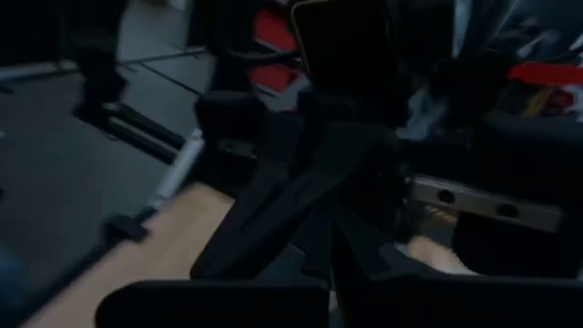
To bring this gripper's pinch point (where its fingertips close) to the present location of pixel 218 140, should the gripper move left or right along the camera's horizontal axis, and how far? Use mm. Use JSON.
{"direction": "left", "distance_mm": 60}

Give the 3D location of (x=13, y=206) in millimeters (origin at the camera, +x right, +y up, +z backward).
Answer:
(-1257, -181, -1311)

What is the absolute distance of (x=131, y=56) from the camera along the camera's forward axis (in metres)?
3.00

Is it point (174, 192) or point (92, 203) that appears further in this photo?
point (92, 203)

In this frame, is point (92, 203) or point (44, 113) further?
point (44, 113)

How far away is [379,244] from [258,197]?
55 millimetres

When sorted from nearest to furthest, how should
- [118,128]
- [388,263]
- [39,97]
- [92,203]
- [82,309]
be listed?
1. [388,263]
2. [82,309]
3. [118,128]
4. [92,203]
5. [39,97]

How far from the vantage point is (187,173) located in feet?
1.67

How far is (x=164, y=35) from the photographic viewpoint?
12.099 feet

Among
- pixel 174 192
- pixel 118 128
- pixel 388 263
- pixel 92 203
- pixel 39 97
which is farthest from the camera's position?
pixel 39 97

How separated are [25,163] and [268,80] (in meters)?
1.78

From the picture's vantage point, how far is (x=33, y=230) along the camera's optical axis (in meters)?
1.26

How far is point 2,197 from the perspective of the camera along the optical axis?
4.345 ft

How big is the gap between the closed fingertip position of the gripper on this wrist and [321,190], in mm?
9

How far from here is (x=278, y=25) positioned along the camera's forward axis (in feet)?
7.74

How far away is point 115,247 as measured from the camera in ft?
1.30

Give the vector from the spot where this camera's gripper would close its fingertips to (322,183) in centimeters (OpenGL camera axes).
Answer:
(0.0, 1.2, -0.4)

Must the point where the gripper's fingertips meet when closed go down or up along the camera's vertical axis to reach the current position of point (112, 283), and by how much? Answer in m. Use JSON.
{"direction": "down", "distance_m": 0.126}

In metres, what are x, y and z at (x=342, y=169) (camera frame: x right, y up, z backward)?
(0.018, -0.001, -0.114)

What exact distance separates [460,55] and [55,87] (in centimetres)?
269.5

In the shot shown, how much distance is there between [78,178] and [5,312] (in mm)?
1510

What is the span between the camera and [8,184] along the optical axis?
138.0 centimetres

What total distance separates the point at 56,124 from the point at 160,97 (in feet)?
2.93

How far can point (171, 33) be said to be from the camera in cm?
370.1

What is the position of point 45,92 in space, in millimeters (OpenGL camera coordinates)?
(-1708, 504, -2006)

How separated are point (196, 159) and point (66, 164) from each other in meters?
1.50

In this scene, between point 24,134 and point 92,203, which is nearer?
point 92,203
